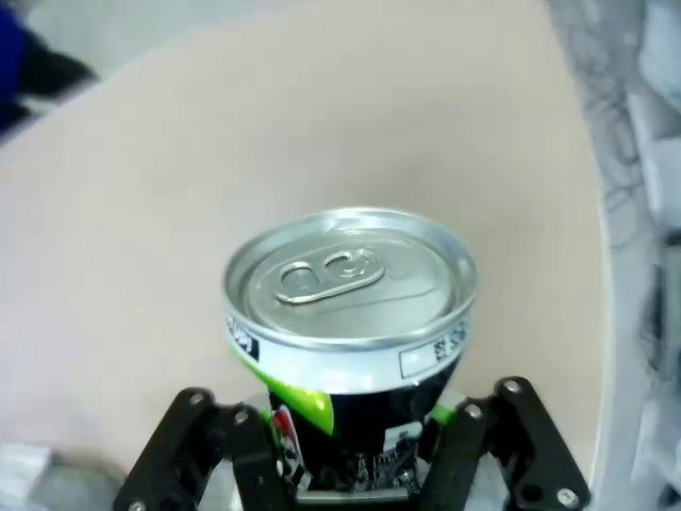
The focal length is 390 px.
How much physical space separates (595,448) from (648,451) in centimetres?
159.9

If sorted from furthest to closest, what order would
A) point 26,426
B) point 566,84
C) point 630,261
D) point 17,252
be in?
point 630,261, point 26,426, point 17,252, point 566,84

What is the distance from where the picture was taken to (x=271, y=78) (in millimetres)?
229

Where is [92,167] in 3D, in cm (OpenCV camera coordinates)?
(-18.8, -7.3, 24.5)

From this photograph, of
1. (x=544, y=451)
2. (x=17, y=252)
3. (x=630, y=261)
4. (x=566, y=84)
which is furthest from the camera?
(x=630, y=261)

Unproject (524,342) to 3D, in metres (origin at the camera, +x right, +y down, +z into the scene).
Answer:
(0.133, 0.057, 0.256)

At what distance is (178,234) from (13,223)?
18.2 cm

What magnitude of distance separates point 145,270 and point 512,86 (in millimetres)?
288

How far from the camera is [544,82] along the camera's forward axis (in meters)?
0.223

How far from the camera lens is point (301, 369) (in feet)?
0.288

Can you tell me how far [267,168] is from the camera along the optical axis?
0.241 m

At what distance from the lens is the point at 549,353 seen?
257 millimetres

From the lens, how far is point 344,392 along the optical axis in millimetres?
85

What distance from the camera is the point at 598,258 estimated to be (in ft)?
0.798

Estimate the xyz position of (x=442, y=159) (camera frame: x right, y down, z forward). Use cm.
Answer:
(6.4, -6.7, 23.5)

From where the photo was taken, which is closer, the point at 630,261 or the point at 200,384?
the point at 200,384

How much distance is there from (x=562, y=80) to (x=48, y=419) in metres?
0.543

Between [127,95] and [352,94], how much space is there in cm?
16.4

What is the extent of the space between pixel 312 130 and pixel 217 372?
18.3 centimetres

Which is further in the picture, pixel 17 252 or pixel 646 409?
pixel 646 409

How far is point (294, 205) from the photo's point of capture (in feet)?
0.804

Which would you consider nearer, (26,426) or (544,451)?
(544,451)

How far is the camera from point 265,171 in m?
0.241
